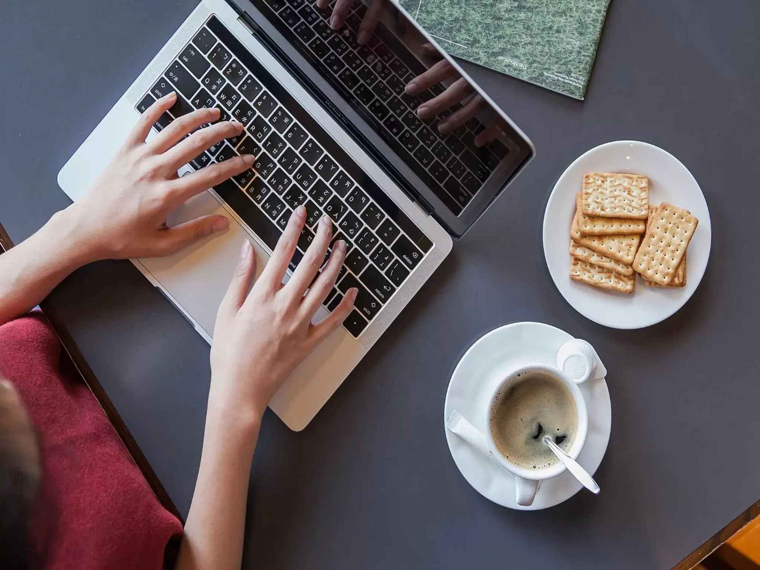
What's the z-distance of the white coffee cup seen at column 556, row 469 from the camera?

The white coffee cup seen at column 556, row 469 is at a depth of 64.0 centimetres.

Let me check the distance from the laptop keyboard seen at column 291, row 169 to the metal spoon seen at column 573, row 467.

The straight-line distance between the laptop keyboard seen at column 291, row 169 and the metal spoon seen at column 573, row 467 is 33.6 centimetres.

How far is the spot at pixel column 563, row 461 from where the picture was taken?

The estimated depth of the spot at pixel column 563, row 461 from the camera is 63.7 centimetres.

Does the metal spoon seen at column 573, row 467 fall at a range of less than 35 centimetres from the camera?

no

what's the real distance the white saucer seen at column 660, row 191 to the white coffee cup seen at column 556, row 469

From the white saucer seen at column 660, row 191 to the white coffee cup seen at column 556, row 469 it is 25.7 centimetres.

